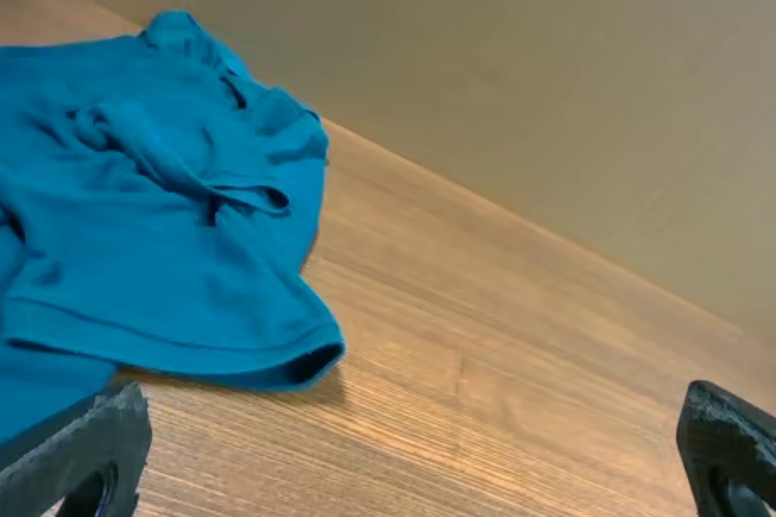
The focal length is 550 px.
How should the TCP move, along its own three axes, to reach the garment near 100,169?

7.6 in left / 2.0 in down / 9.4 in forward

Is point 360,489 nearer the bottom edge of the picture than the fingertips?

yes

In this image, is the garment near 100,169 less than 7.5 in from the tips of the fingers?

no

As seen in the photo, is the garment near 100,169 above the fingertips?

yes

